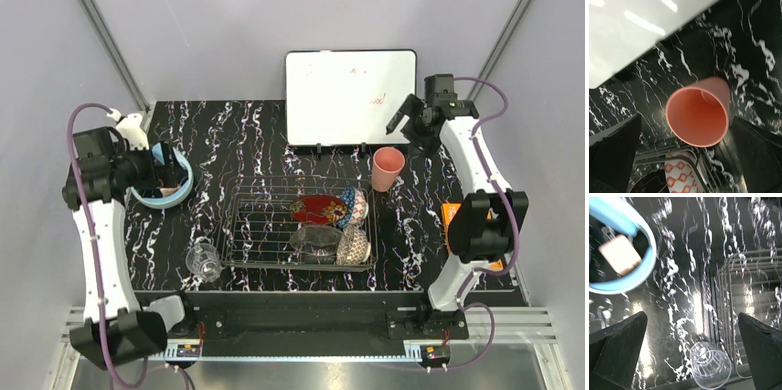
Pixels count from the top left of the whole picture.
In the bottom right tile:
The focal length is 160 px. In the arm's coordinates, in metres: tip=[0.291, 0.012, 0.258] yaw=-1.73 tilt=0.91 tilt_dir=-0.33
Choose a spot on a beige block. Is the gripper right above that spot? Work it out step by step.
Beige block: at (620, 253)
Where the gripper would land: (672, 304)
Error right in the picture ~ -0.109 m
Error up in the picture ~ 0.104 m
Picture right, in the arm's axes = (cos(yaw), sin(yaw)) = (cos(-1.73), sin(-1.73)) = (-0.159, -0.987)
Picture up, in the arm's axes = (-sin(yaw), cos(yaw)) = (0.987, -0.159)
Move = error right * picture right + error up * picture up = -0.109 * (-0.159, -0.987) + 0.104 * (0.987, -0.159) = (0.120, 0.091) m
Goal = tip + move = (0.291, 0.012) + (0.120, 0.091) = (0.411, 0.103) m
Length of the move = sqrt(0.120**2 + 0.091**2) = 0.151 m
Lined up (within 0.02 m)? 0.151 >= 0.02, so no
